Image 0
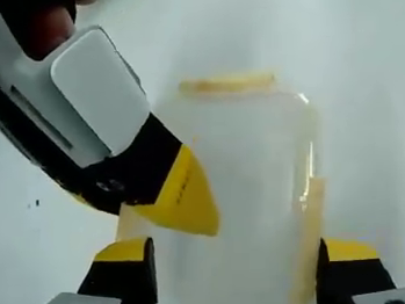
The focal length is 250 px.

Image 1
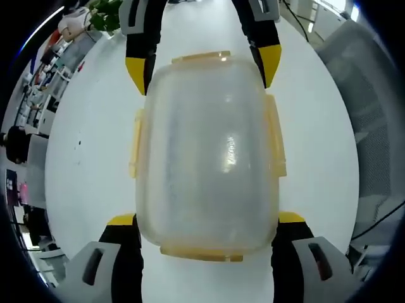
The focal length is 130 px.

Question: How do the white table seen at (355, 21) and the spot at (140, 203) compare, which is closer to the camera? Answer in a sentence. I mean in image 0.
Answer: The nearer to the camera, of the white table seen at (355, 21) and the spot at (140, 203), is the spot at (140, 203).

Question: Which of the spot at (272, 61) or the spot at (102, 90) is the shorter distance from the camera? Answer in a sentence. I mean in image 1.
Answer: Depth-wise, of the spot at (272, 61) and the spot at (102, 90), the nearer is the spot at (272, 61).

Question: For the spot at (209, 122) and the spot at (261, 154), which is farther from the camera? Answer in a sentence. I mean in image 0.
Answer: Ranking the spot at (209, 122) and the spot at (261, 154) by depth, the farther comes out as the spot at (209, 122).

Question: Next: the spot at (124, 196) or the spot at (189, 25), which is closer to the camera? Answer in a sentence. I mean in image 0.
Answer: The nearer to the camera, of the spot at (124, 196) and the spot at (189, 25), is the spot at (124, 196).

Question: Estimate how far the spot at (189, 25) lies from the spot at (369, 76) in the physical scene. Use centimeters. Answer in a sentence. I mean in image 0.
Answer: The estimated distance from the spot at (189, 25) to the spot at (369, 76) is 22.7 cm.

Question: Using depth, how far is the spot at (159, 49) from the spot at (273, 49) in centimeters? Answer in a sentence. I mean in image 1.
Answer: The direct distance between the spot at (159, 49) and the spot at (273, 49) works out to 28.3 cm.

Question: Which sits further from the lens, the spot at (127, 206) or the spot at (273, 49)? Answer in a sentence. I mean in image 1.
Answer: Depth comparison of the spot at (273, 49) and the spot at (127, 206): the farther is the spot at (127, 206).

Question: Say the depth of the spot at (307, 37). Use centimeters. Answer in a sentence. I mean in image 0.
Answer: The spot at (307, 37) appears at a camera distance of 21.0 cm.

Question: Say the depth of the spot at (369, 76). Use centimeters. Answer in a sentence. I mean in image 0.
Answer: Along the camera's viewing axis, the spot at (369, 76) is 17.2 cm out.

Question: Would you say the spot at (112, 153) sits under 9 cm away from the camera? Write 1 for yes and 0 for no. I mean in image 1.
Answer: 0

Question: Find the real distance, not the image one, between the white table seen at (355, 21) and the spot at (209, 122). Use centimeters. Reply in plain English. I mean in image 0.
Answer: Straight-line distance, the white table seen at (355, 21) to the spot at (209, 122): 18.6 cm.

